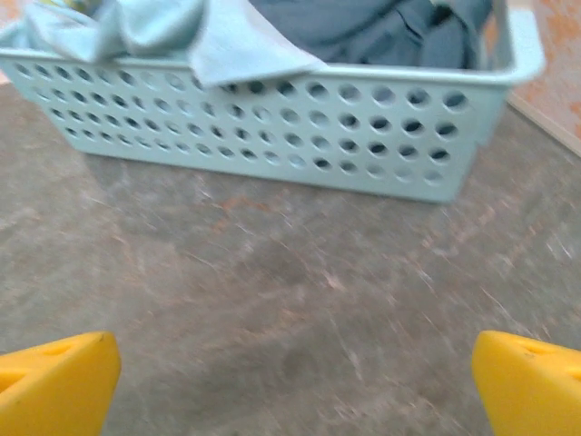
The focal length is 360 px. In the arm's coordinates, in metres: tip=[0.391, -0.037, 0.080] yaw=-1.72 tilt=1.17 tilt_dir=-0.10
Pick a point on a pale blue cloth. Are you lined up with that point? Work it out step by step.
Pale blue cloth: at (237, 50)
Spot straight below the gripper: (315, 408)
Gap right in the picture ≈ -0.019 m
Gap up in the picture ≈ 0.108 m
Picture right, in the arm's axes = (cos(yaw), sin(yaw)) = (cos(-1.72), sin(-1.72)) = (-0.149, -0.989)
Picture up, in the arm's axes = (-sin(yaw), cos(yaw)) = (0.989, -0.149)
Move = gap right * picture right + gap up * picture up = -0.019 * (-0.149, -0.989) + 0.108 * (0.989, -0.149) = (0.110, 0.003) m
Target = tip + move = (0.391, -0.037) + (0.110, 0.003) = (0.501, -0.034) m
Distance to move = sqrt(0.110^2 + 0.003^2) = 0.110 m
Lined up (within 0.02 m)? 0.110 >= 0.02, so no
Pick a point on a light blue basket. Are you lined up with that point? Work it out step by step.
Light blue basket: at (273, 136)
Spot straight below the gripper: (315, 408)
Gap right in the picture ≈ -0.015 m
Gap up in the picture ≈ 0.125 m
Picture right, in the arm's axes = (cos(yaw), sin(yaw)) = (cos(-1.72), sin(-1.72)) = (-0.149, -0.989)
Picture up, in the arm's axes = (-sin(yaw), cos(yaw)) = (0.989, -0.149)
Move = gap right * picture right + gap up * picture up = -0.015 * (-0.149, -0.989) + 0.125 * (0.989, -0.149) = (0.126, -0.004) m
Target = tip + move = (0.391, -0.037) + (0.126, -0.004) = (0.517, -0.041) m
Distance to move = sqrt(0.126^2 + (-0.004)^2) = 0.126 m
Lined up (within 0.02 m)? 0.126 >= 0.02, so no
